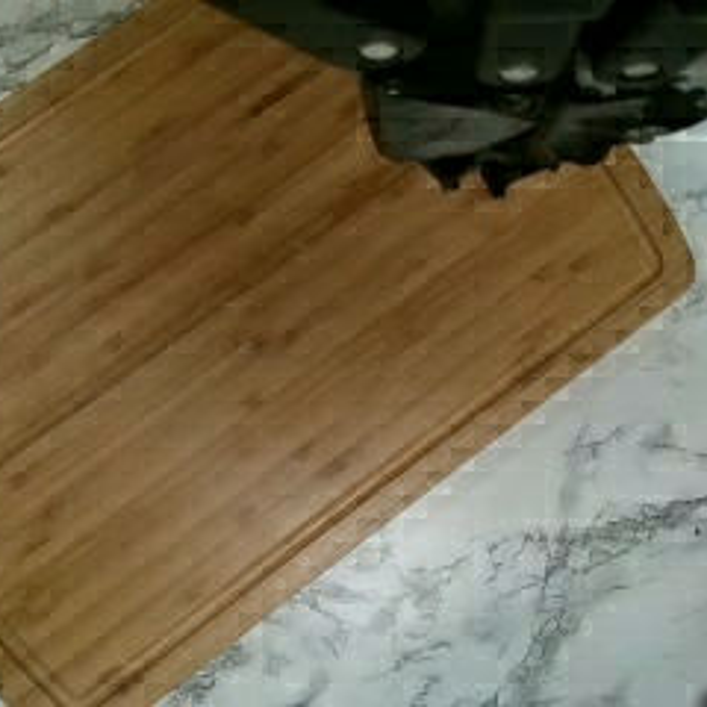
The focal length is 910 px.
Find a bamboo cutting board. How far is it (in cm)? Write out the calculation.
Location: (219, 366)
Edges: (43, 77), (386, 520)
Apparent size = √((386 − 43)² + (520 − 77)²) = 560 px
Actual size ≈ 29.2 cm
Distance from the camera = focal length × actual size / apparent size = 910 × 29.2 / 560 = 47.5 cm
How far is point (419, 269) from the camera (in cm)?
46.5
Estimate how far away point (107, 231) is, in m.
0.47
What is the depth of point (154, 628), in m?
0.44
